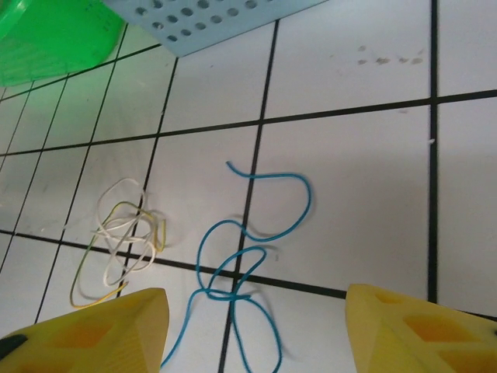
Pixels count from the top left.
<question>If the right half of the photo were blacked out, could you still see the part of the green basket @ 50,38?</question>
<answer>Yes</answer>
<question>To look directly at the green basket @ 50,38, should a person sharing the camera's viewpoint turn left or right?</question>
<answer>Left</answer>
